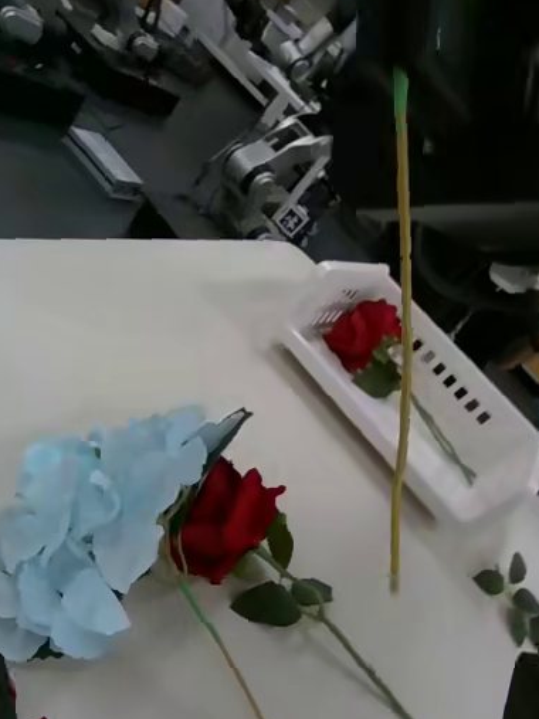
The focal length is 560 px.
Compute the depth of the spot at pixel column 47, row 331 in camera coordinates. Give it in cm. Roughly is fine. Just the number. 47
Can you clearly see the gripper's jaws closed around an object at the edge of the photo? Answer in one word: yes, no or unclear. Unclear
Which sits closer to the camera, the white table @ column 95, row 324 or the spot at pixel column 256, row 299, in this frame? white table @ column 95, row 324
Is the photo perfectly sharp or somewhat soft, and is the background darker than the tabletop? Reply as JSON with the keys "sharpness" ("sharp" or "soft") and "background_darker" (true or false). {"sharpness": "soft", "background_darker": true}
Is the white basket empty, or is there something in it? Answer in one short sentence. The white basket has a red flower in it.
How much distance lies between the spot at pixel column 136, row 332 and the white table @ column 95, row 324, point to point? Give it in cm. Roughly is fine. Just the number. 5
Which one's nearer, the spot at pixel column 136, row 332 or the spot at pixel column 329, row 352? spot at pixel column 136, row 332
